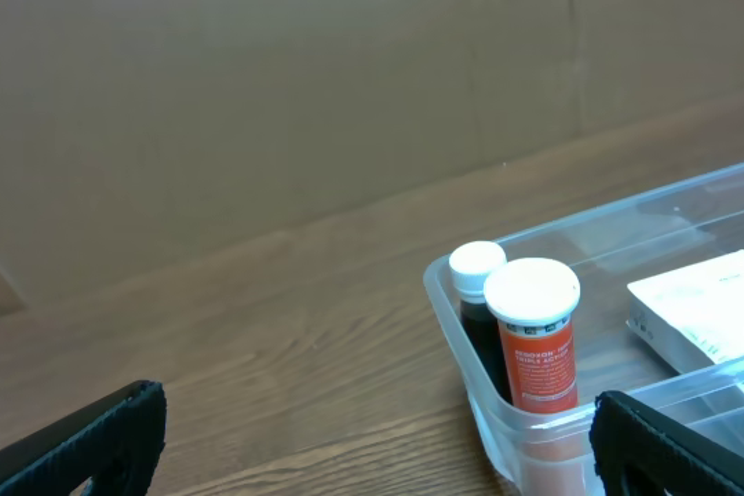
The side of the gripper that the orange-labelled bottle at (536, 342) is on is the right.
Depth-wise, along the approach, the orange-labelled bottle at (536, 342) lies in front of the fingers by 5cm.
